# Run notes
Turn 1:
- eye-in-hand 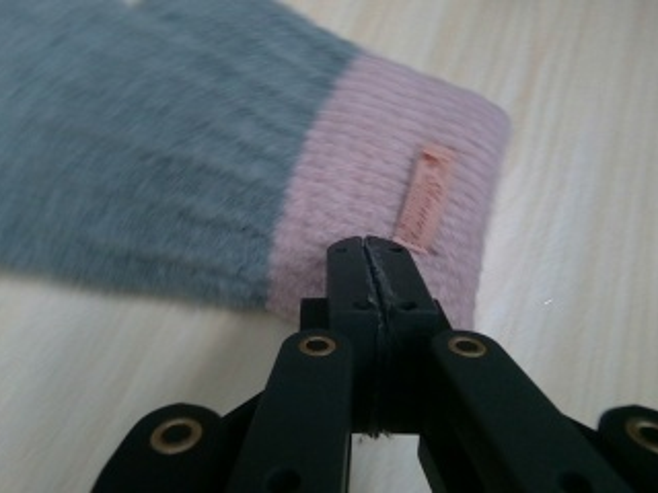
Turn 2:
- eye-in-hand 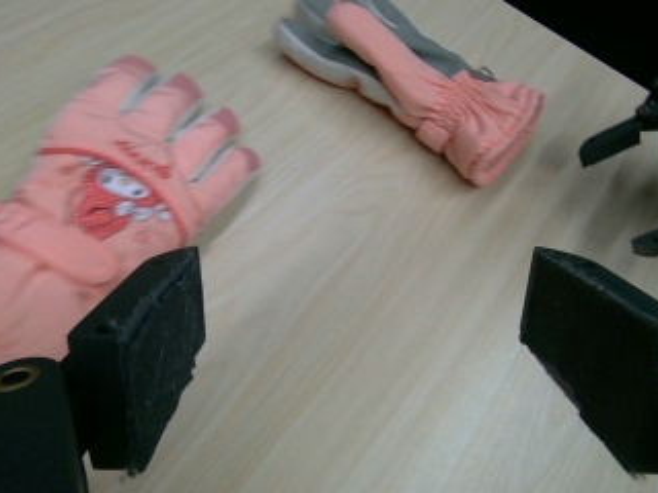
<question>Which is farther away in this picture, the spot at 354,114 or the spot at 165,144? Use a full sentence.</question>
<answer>When the spot at 354,114 and the spot at 165,144 are compared by camera distance, the farther is the spot at 354,114.</answer>
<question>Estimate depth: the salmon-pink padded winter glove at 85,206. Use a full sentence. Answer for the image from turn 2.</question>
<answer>The distance between the camera and the salmon-pink padded winter glove at 85,206 comes out to 227 mm.</answer>
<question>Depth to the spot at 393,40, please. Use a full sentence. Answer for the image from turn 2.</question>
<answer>In camera coordinates, the spot at 393,40 has a depth of 318 mm.</answer>
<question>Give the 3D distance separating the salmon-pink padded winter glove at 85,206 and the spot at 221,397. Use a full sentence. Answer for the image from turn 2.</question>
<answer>The segment joining the salmon-pink padded winter glove at 85,206 and the spot at 221,397 has a length of 121 mm.</answer>
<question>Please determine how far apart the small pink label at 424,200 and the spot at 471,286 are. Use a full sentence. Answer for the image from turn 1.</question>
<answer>The straight-line distance between the small pink label at 424,200 and the spot at 471,286 is 30 mm.</answer>
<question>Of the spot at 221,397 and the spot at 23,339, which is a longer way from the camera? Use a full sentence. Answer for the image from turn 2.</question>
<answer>In terms of distance to the camera, between the spot at 221,397 and the spot at 23,339 the larger belongs to the spot at 221,397.</answer>
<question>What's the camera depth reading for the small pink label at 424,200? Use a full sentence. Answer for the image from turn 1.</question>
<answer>From where the picture was taken, the small pink label at 424,200 is about 138 mm away.</answer>
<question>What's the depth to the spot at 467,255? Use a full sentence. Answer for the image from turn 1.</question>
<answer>The distance from the camera to the spot at 467,255 is 135 mm.</answer>
